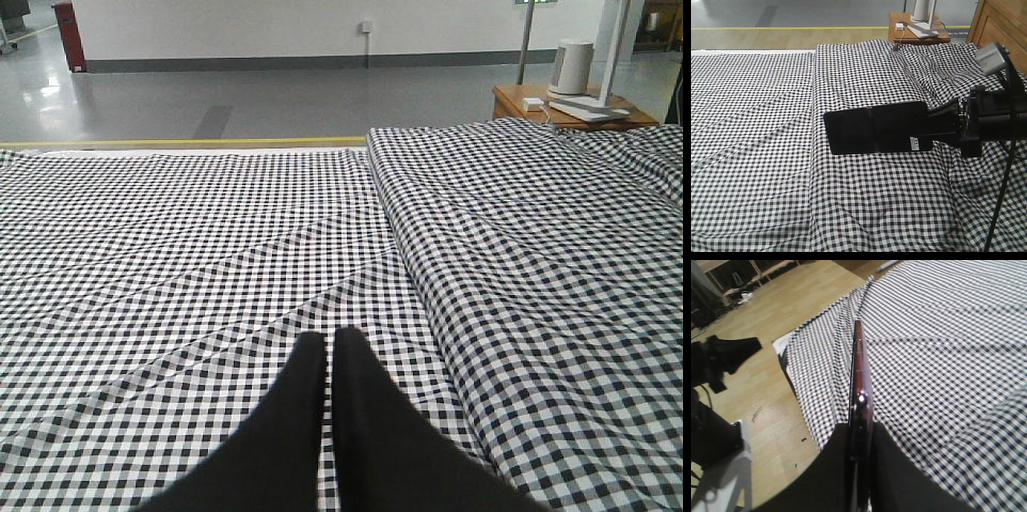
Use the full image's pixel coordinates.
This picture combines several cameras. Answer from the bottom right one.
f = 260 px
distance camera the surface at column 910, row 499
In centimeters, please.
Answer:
6.2 centimeters.
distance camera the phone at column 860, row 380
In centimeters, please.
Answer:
12.5 centimeters.
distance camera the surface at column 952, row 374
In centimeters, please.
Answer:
84.2 centimeters.
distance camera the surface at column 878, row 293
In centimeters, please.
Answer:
135.1 centimeters.
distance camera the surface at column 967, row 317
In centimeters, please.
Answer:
100.6 centimeters.
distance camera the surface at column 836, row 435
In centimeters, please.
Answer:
10.3 centimeters.
